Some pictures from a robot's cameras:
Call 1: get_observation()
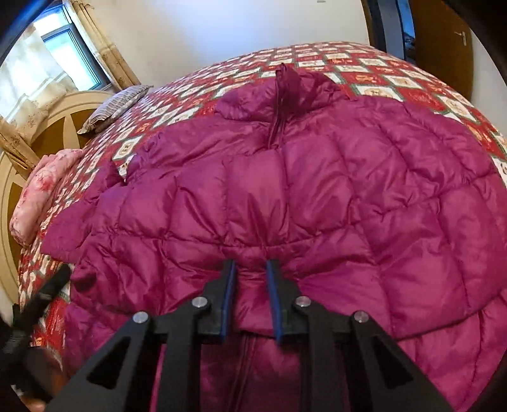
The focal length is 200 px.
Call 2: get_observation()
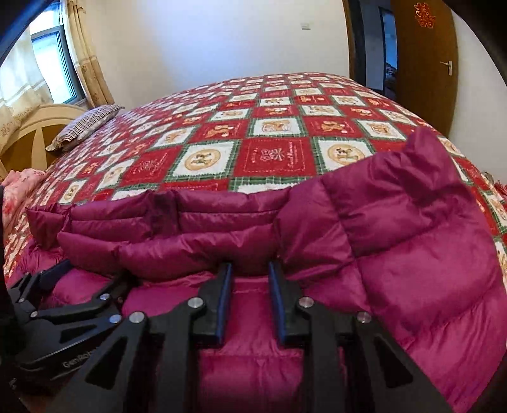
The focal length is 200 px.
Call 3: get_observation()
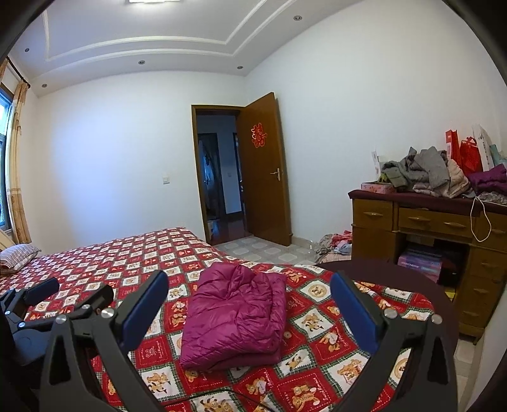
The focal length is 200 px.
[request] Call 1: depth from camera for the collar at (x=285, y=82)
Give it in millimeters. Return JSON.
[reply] {"result_mm": 190}
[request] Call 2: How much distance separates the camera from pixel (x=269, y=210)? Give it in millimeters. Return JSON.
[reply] {"result_mm": 124}
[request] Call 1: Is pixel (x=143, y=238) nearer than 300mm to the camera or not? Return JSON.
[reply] {"result": true}
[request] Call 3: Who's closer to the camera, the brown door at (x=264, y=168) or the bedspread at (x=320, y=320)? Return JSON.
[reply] {"result": "bedspread"}
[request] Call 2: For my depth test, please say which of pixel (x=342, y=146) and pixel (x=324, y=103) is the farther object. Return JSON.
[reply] {"result": "pixel (x=324, y=103)"}
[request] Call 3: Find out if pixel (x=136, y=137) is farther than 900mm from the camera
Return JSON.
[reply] {"result": true}
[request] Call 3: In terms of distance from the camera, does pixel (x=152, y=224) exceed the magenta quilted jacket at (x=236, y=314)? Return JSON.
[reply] {"result": true}
